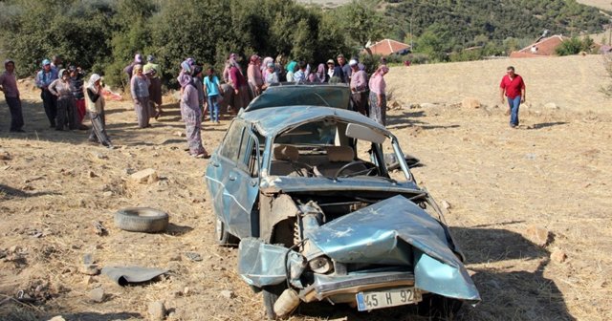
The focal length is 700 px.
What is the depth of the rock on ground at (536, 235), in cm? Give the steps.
Endpoints: (524, 230), (548, 241)
Real size ≈ 31.5 cm
Size in pixels = √((548 - 524)² + (241 - 230)²) = 26 px
Depth = focal length × real size / size in pixels = 700 × 31.5 / 26 = 848.1 cm
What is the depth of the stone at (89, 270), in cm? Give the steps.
Endpoints: (78, 269), (99, 269)
Real size ≈ 20.0 cm
Size in pixels = 99 - 78 = 21 px
Depth = focal length × real size / size in pixels = 700 × 20.0 / 21 = 666.7 cm
